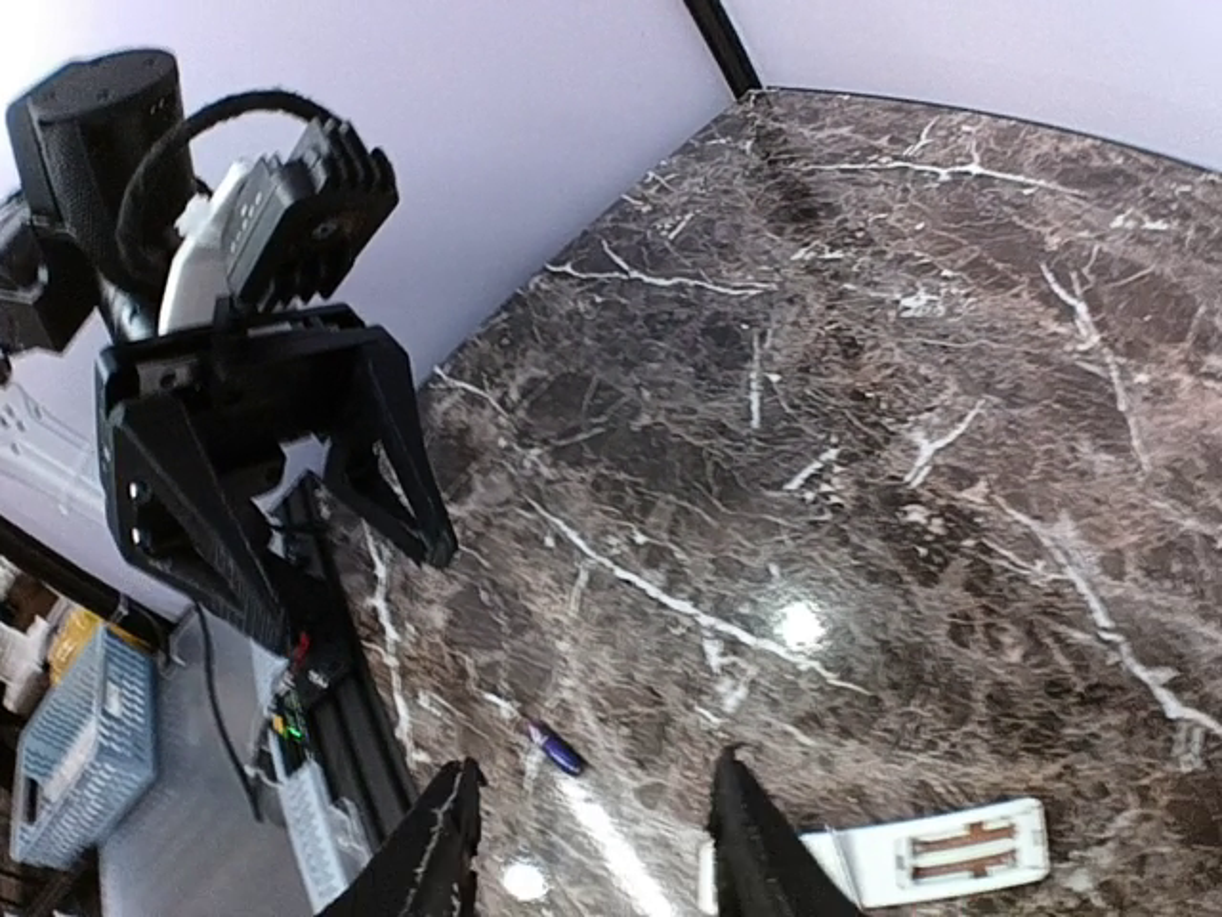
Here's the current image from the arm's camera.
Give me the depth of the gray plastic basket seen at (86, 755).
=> 48.9 cm
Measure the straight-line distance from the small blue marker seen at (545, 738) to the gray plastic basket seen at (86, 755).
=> 53.7 cm
